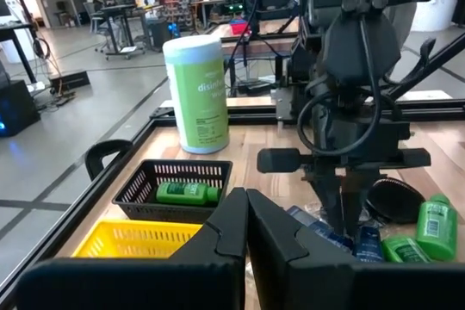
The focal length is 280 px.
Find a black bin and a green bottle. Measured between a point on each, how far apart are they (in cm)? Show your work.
Black bin: at (157, 171), depth ≈ 47.4 cm
Green bottle: at (437, 218), depth ≈ 33.4 cm
Gap across the image ≈ 37.3 cm
Depth gap = 47.4 − 33.4 = 14.0 cm
Total distance = √(gap across the image² + depth gap²) = √(37.3² + 14.0²) = 39.8 cm
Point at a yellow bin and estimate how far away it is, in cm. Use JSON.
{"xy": [120, 238], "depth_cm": 35.3}
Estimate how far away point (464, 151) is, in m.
0.486
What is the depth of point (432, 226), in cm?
32.6
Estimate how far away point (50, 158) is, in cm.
247.2
